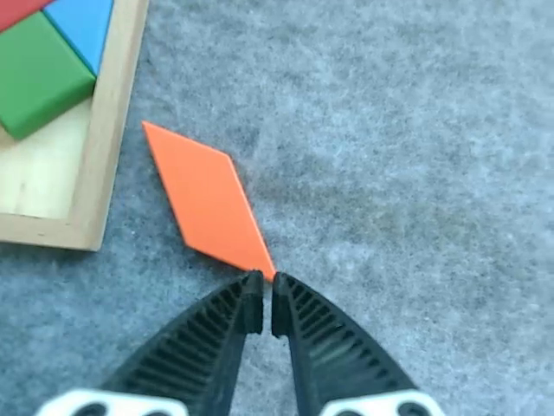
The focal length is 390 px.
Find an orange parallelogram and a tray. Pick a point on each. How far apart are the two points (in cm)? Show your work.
Orange parallelogram: at (208, 199), depth ≈ 13.5 cm
Tray: at (104, 157), depth ≈ 13.4 cm
Gap in the image plane ≈ 3.8 cm
Depth gap = 13.5 − 13.4 = 0.1 cm
Total distance = √(gap in the image plane² + depth gap²) = √(3.8² + 0.1²) = 3.8 cm
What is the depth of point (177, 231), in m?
0.14
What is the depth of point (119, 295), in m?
0.14
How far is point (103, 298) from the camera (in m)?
0.14
